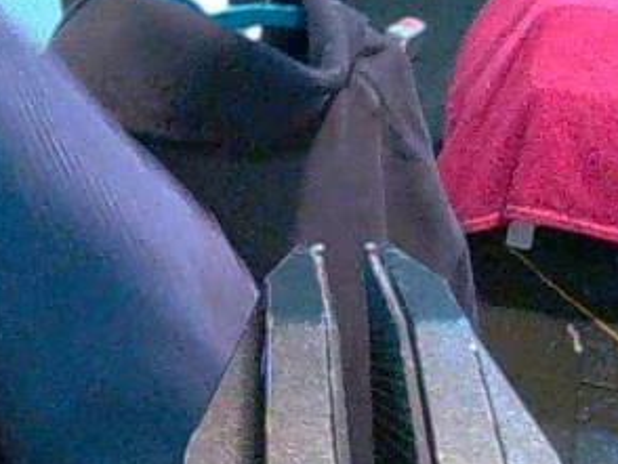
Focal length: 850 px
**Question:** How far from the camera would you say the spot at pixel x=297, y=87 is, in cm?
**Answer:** 22.4 centimetres

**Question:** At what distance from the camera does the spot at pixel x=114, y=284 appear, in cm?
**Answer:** 11.6 centimetres

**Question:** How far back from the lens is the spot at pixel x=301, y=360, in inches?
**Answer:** 3.3 inches

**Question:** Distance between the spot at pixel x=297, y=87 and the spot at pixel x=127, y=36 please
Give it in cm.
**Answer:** 4.7 centimetres

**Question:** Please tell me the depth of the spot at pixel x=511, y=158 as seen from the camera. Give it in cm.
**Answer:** 104.6 centimetres

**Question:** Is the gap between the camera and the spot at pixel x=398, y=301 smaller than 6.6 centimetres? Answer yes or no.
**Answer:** no

